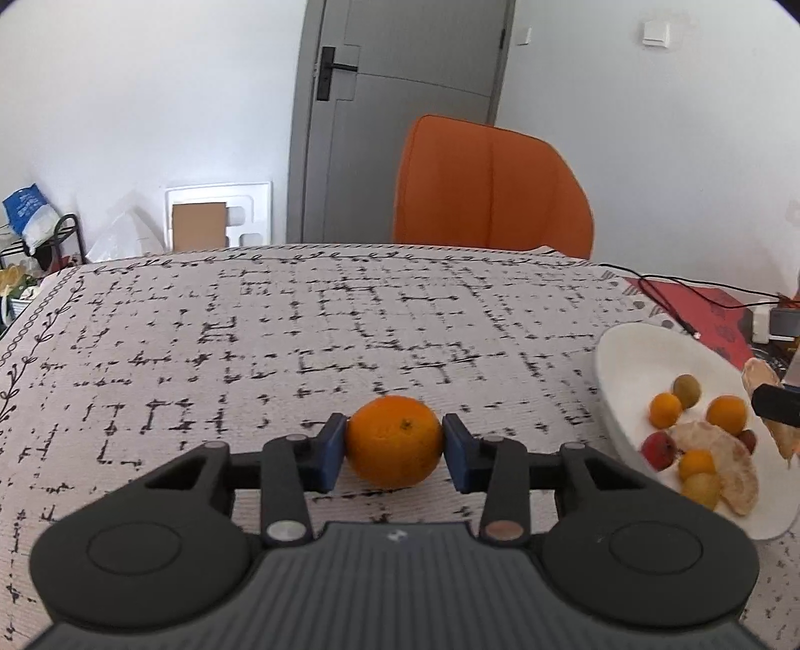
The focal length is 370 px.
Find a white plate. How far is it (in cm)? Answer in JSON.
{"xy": [640, 359], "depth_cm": 24.4}
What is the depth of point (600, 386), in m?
0.184
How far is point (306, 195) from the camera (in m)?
1.450
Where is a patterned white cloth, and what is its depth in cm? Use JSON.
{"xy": [134, 362], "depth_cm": 19.6}
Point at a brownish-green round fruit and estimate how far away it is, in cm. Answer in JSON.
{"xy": [687, 391], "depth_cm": 21.8}
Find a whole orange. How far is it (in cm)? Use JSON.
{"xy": [393, 438], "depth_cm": 13.0}
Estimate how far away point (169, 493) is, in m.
0.062
